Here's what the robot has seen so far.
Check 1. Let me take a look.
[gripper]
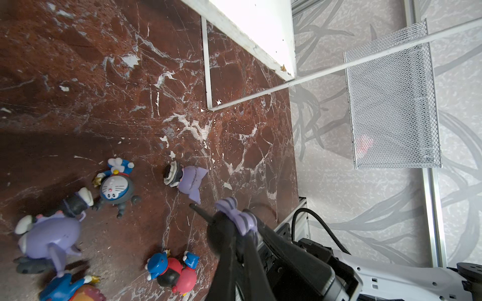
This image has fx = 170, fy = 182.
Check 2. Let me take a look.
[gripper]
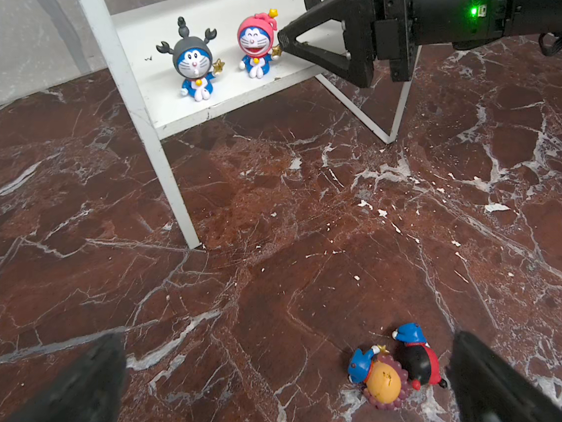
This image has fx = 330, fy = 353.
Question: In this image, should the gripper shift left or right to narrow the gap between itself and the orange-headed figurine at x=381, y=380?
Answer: right

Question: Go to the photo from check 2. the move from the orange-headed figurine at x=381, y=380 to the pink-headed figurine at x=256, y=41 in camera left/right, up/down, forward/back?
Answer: left 3.9 in; up 9.9 in; forward 0.0 in

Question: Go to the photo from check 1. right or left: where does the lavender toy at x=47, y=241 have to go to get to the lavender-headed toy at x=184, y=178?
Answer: right

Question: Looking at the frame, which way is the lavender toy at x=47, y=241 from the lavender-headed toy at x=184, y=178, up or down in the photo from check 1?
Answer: down

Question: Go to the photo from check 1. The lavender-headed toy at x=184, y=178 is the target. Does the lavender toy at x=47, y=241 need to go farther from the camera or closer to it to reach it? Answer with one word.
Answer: farther

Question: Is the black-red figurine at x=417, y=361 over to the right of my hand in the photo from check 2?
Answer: yes

